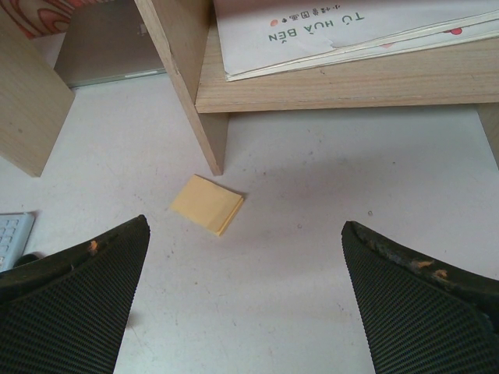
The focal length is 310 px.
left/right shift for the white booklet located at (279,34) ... right by 0.027 m
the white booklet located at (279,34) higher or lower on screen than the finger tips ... higher
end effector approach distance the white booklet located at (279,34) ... 0.202 m
